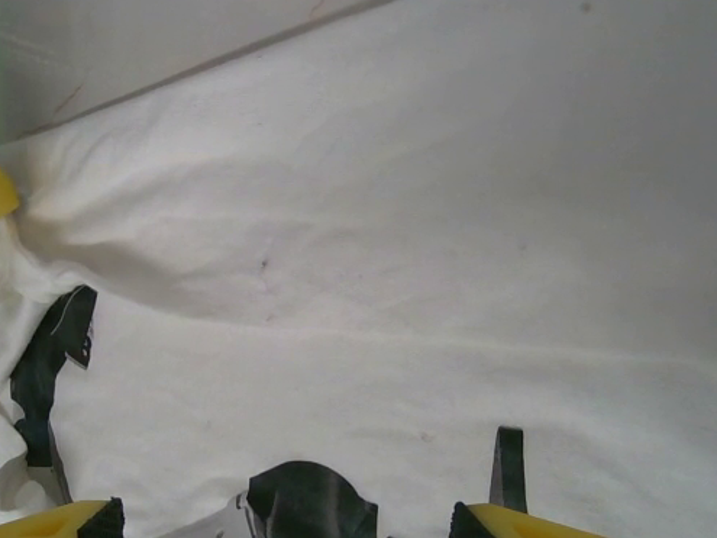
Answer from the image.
Are my fingertips within 20 centimeters of the white cloth seen at column 442, row 218? Answer in JSON.
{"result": true}

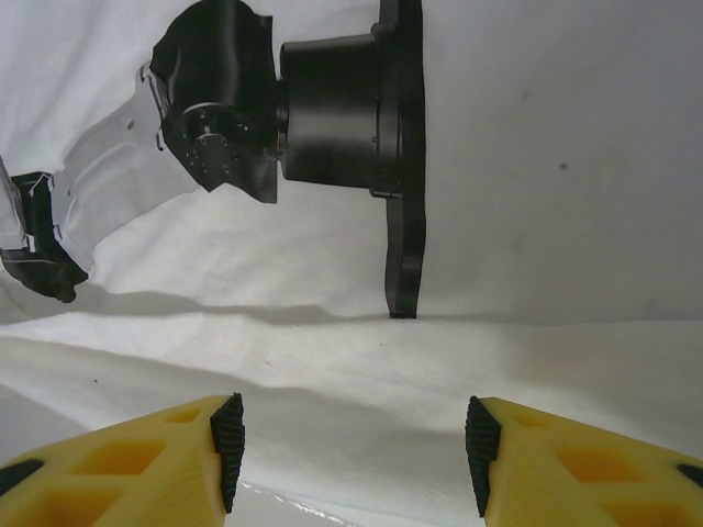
Are my fingertips within 4 centimeters of the white cloth seen at column 565, row 104? Answer in JSON.
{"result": false}

